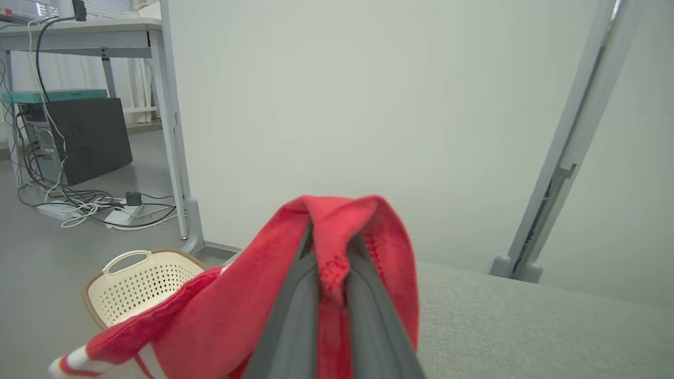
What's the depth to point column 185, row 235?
40.2 inches
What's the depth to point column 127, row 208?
47.4 inches
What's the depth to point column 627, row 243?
23.2 inches
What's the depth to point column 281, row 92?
26.2 inches
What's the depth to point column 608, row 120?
20.3 inches
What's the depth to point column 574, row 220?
23.9 inches
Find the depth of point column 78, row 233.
39.7 inches
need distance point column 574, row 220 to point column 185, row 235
49.4 inches
